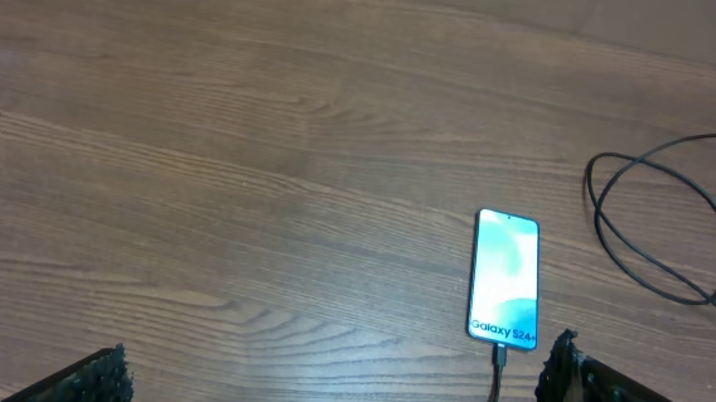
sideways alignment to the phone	Right: 203mm.
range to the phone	462mm.
